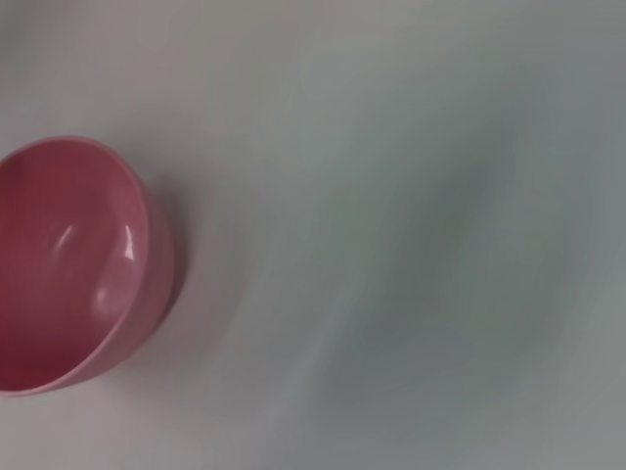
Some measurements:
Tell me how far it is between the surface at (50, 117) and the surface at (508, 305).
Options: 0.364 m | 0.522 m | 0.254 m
0.254 m
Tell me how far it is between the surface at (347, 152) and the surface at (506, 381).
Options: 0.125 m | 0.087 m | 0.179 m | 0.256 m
0.125 m
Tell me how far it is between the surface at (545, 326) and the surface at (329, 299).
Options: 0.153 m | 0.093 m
0.093 m
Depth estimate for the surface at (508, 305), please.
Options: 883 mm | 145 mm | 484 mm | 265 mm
265 mm
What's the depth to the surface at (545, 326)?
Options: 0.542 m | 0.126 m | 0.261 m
0.261 m
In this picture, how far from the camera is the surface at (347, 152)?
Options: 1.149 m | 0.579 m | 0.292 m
0.292 m
